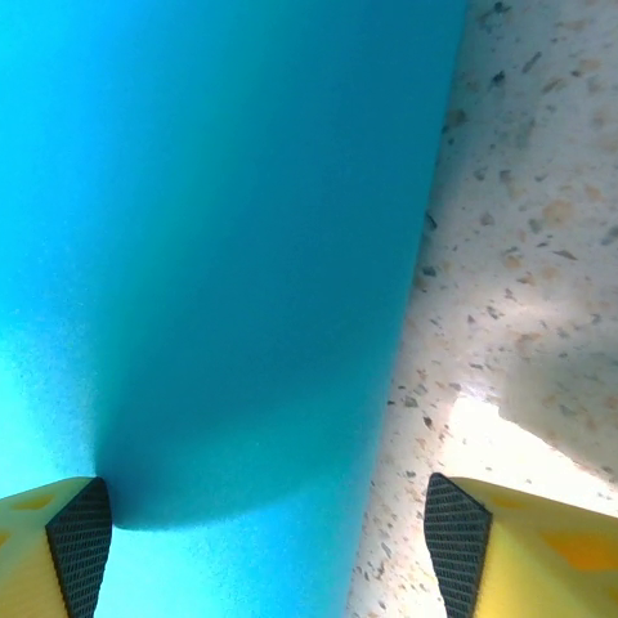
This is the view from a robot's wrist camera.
Q1. Q: in the end effector's frame, how should the end effector translate to align with the blue sheet at (146, 209)?
A1. left by 18mm, then up by 53mm

Q2. How far away from the viewer does the blue sheet at (146, 209) sit?
A2. 74mm

